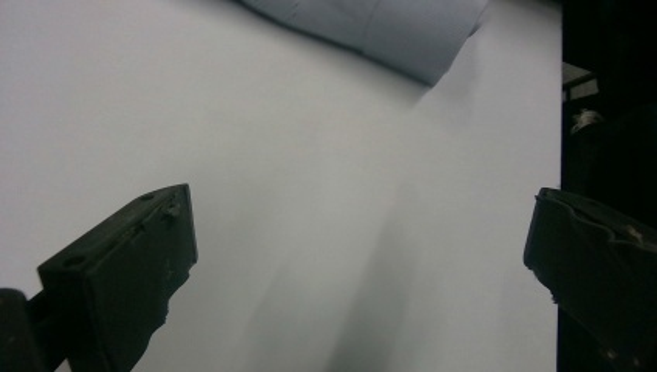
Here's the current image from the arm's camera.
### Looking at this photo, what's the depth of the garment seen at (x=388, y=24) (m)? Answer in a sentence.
In camera coordinates, the garment seen at (x=388, y=24) has a depth of 0.210 metres.

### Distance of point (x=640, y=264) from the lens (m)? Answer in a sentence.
In this image, the depth of point (x=640, y=264) is roughly 0.061 metres.

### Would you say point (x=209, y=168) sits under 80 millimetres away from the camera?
no

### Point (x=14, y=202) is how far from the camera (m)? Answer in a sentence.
The depth of point (x=14, y=202) is 0.139 metres.

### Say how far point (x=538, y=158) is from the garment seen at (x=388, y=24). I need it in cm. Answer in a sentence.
A straight line from point (x=538, y=158) to the garment seen at (x=388, y=24) would be 12.6 centimetres long.

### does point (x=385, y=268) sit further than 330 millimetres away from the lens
no

